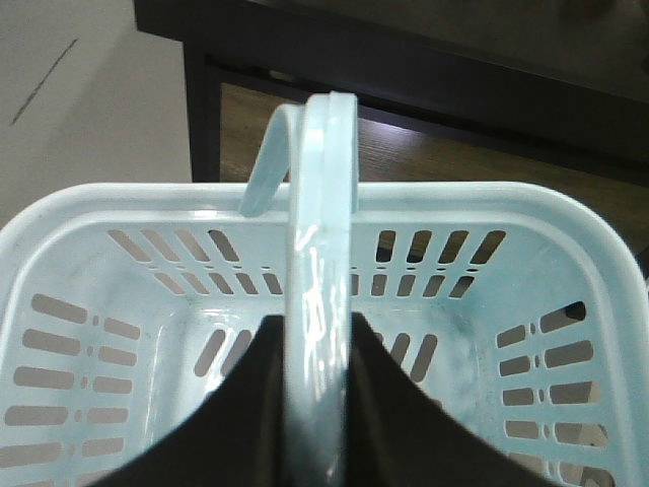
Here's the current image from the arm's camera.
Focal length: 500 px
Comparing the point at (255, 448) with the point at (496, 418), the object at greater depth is the point at (496, 418).
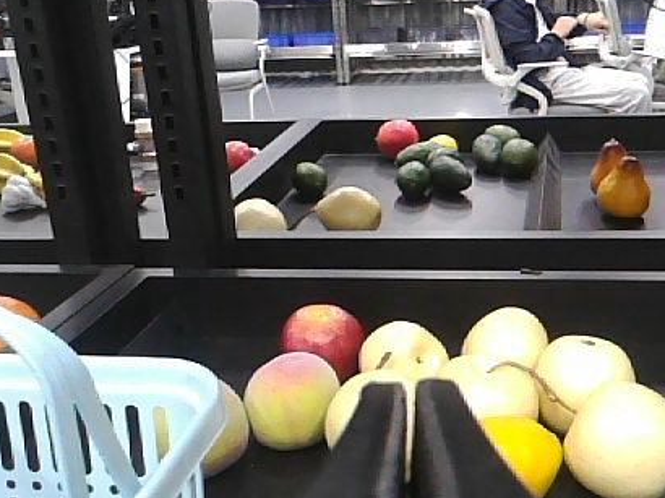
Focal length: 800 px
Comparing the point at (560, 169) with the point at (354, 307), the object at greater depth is the point at (560, 169).
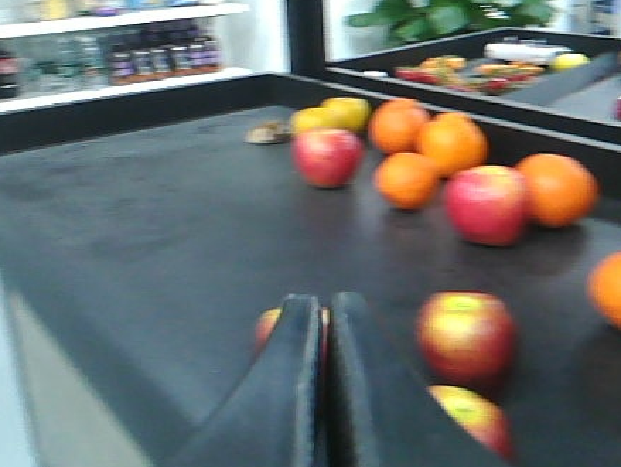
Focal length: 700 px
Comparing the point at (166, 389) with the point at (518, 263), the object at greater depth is the point at (518, 263).
